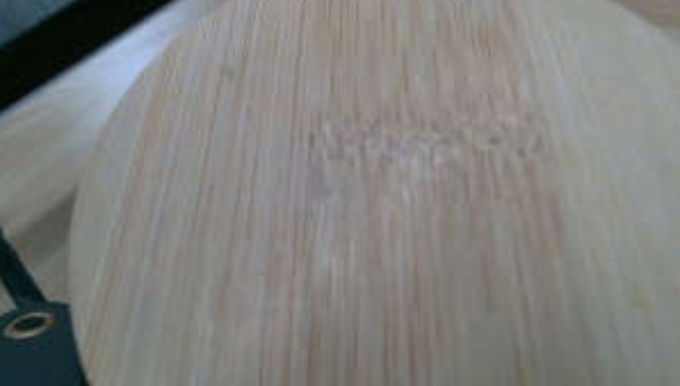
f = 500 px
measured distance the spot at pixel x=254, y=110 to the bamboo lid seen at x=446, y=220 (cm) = 3.1
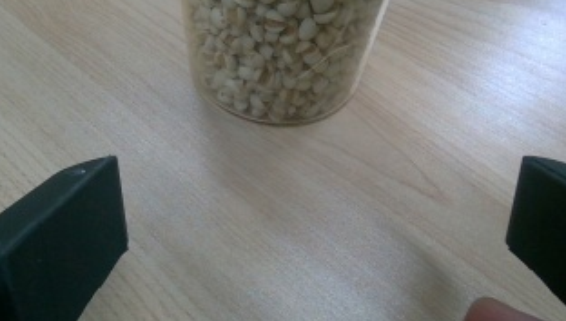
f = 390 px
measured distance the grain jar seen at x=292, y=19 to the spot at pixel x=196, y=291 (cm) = 8.1
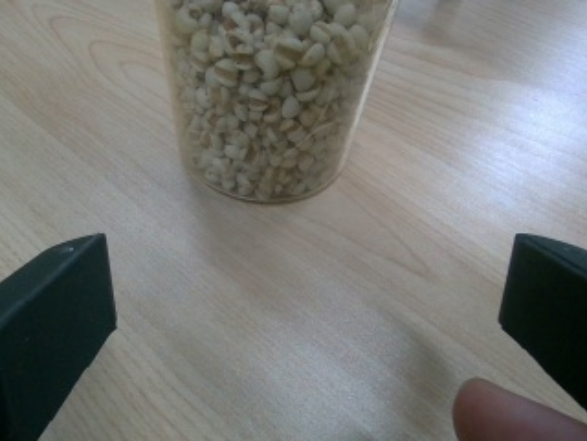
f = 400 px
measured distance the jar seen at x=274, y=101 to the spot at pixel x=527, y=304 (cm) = 8.0
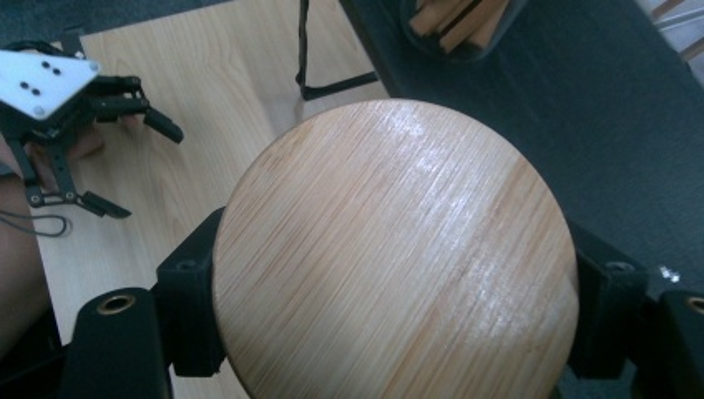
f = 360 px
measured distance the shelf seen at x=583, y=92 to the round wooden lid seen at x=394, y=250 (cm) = 22.1
